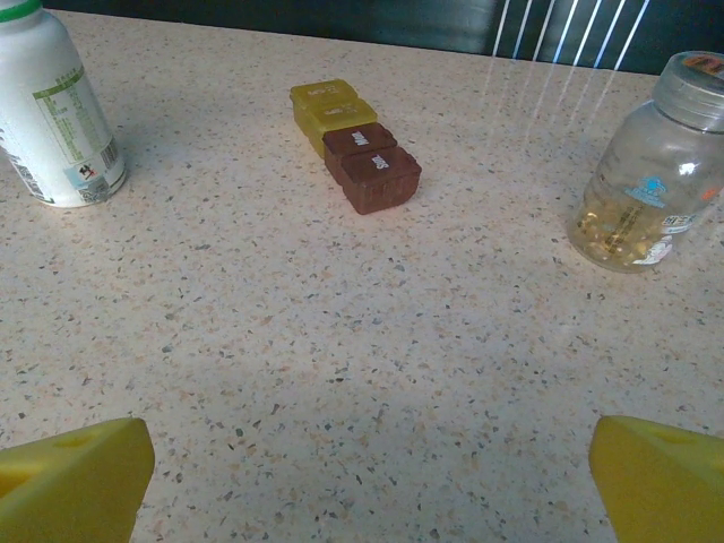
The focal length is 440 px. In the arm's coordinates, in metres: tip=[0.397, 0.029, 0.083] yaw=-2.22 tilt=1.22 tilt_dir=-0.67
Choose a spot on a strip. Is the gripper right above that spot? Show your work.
Strip: pixel (353, 144)
Going straight down, the gripper lands at: (355, 530)
Offset right in the picture ≈ -0.005 m
Offset up in the picture ≈ 0.192 m
Picture right, in the arm's axes = (cos(yaw), sin(yaw)) = (cos(-2.22), sin(-2.22)) = (-0.605, -0.797)
Picture up, in the arm's axes = (-sin(yaw), cos(yaw)) = (0.797, -0.605)
Move = offset right × picture right + offset up × picture up = -0.005 × (-0.605, -0.797) + 0.192 × (0.797, -0.605) = (0.156, -0.112) m
Target = tip + move = (0.397, 0.029) + (0.156, -0.112) = (0.553, -0.083) m
Length of the move = √(0.156² + (-0.112)²) = 0.192 m
Lined up (within 0.02 m)? 0.192 ≥ 0.02, so no
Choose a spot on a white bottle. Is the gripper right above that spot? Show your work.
White bottle: pixel (57, 125)
Going straight down, the gripper lands at: (355, 530)
Offset right in the picture ≈ -0.147 m
Offset up in the picture ≈ 0.156 m
Picture right, in the arm's axes = (cos(yaw), sin(yaw)) = (cos(-2.22), sin(-2.22)) = (-0.605, -0.797)
Picture up, in the arm's axes = (-sin(yaw), cos(yaw)) = (0.797, -0.605)
Move = offset right × picture right + offset up × picture up = -0.147 × (-0.605, -0.797) + 0.156 × (0.797, -0.605) = (0.213, 0.023) m
Target = tip + move = (0.397, 0.029) + (0.213, 0.023) = (0.610, 0.052) m
Length of the move = √(0.213² + 0.023²) = 0.214 m
Lined up (within 0.02 m)? 0.214 ≥ 0.02, so no
